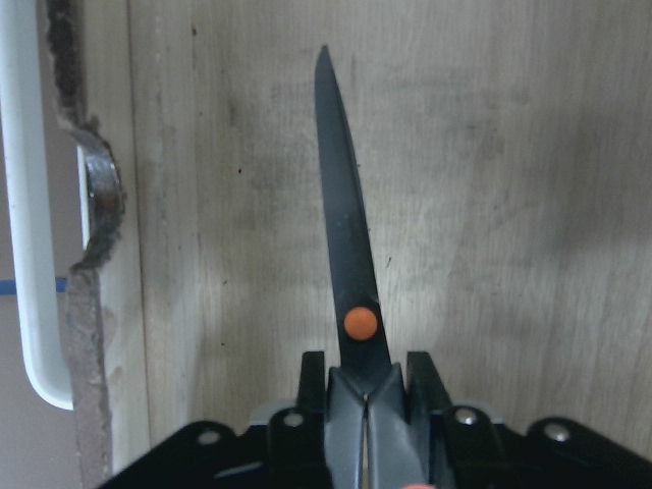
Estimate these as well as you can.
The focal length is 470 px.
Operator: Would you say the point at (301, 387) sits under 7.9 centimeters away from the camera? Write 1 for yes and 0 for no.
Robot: 0
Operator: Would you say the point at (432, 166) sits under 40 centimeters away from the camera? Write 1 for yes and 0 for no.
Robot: 1
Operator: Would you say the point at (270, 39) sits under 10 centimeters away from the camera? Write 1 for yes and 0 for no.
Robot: 0
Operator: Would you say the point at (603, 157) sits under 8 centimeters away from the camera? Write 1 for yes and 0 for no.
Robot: 0
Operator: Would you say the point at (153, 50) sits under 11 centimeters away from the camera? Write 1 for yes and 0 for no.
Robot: 0
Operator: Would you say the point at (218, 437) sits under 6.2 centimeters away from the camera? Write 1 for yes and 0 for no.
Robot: 0
